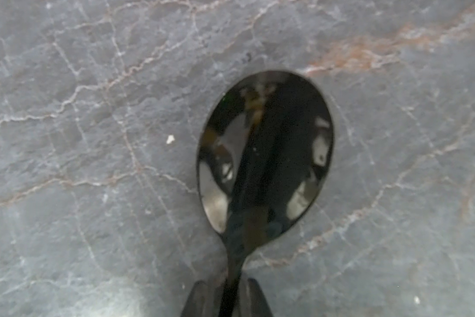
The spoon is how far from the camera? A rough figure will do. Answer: Approximately 84 millimeters
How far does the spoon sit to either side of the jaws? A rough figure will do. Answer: 4 millimeters to the right
